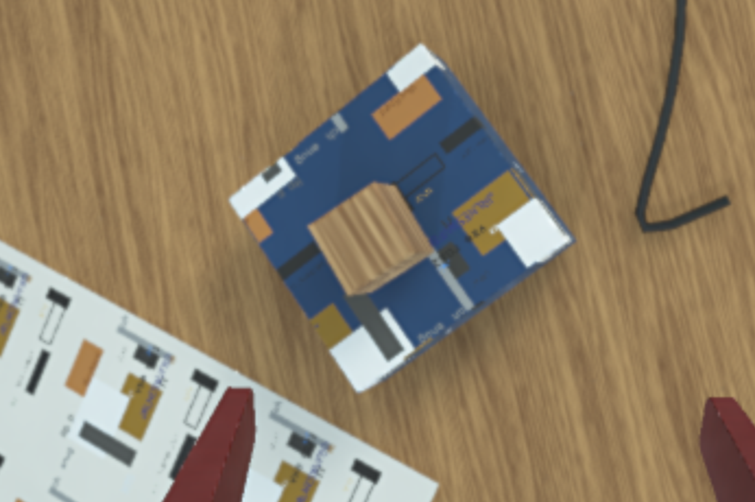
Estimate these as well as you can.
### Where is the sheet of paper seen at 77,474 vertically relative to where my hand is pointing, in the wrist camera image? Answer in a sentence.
Seen from the wrist camera, the sheet of paper seen at 77,474 sits off the gripper axis vertically, at 25.2 centimeters down.

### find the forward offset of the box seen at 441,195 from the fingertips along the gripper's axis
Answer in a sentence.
In the gripper's forward direction, the gap from the tips to the box seen at 441,195 measures 26.0 centimeters.

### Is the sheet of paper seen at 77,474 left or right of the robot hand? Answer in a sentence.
Aligning the TCP with the sheet of paper seen at 77,474 requires a shift to the left.

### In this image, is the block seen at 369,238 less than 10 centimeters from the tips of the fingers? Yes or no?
No.

